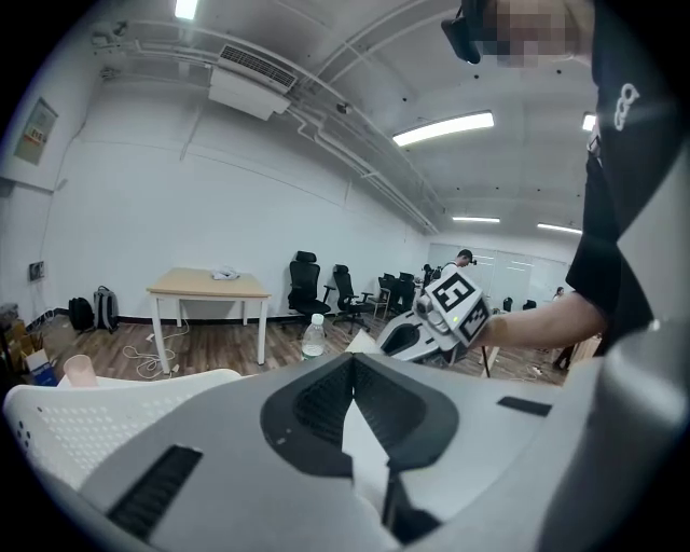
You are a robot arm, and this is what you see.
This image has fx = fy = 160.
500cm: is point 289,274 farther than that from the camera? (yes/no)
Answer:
no
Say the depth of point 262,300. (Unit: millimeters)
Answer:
about 1348mm
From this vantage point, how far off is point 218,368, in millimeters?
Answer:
about 1154mm
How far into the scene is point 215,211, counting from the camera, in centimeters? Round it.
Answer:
about 162cm
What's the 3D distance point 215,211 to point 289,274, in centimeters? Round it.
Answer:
about 138cm
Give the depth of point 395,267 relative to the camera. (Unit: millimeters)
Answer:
about 4512mm
